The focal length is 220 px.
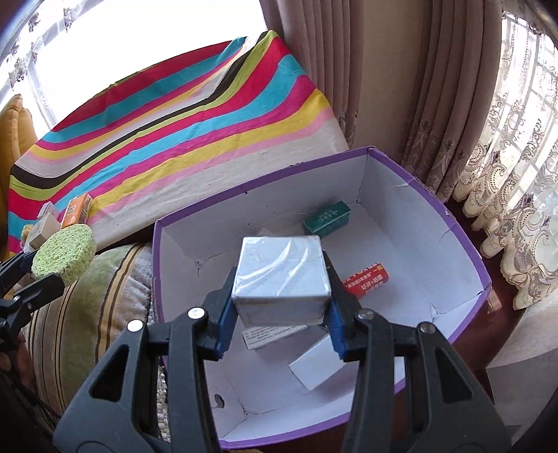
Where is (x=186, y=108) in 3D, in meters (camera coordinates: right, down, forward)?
(-0.243, -0.274, 0.455)

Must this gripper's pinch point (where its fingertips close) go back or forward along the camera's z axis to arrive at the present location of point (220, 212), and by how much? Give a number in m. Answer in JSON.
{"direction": "forward", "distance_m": 0.122}

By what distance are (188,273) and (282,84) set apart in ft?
1.177

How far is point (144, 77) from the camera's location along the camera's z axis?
0.486 m

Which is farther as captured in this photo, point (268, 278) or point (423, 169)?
point (423, 169)

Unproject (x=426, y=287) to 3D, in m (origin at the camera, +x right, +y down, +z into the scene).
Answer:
(0.200, 0.098, 0.237)

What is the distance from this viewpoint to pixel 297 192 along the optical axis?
280 millimetres

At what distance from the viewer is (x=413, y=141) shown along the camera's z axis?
0.794 m

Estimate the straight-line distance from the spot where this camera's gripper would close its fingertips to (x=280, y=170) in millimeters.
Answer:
149

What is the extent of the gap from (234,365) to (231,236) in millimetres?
176

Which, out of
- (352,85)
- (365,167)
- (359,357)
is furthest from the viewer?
(352,85)

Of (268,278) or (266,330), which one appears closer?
(268,278)

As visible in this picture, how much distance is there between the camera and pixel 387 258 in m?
0.284

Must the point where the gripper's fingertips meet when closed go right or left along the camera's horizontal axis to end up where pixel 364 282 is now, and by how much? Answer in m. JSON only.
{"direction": "right", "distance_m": 0.094}

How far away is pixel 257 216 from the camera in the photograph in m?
0.284

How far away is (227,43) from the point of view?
0.524 m

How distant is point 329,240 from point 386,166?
134mm

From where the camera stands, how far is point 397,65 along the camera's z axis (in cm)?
54.6

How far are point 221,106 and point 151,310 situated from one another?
423 millimetres

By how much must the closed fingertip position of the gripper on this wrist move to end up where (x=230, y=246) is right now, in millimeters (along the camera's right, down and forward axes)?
(-79, 8, 179)

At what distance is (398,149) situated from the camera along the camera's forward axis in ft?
3.014

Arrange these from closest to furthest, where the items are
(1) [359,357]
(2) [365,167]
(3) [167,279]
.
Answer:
(1) [359,357]
(3) [167,279]
(2) [365,167]

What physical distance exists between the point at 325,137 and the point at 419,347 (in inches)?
11.29

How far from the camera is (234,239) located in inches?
11.84

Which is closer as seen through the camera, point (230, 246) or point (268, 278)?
point (268, 278)

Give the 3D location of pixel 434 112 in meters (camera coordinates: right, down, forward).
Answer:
(0.576, -0.395, 0.593)

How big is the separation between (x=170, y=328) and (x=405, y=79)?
0.944 metres
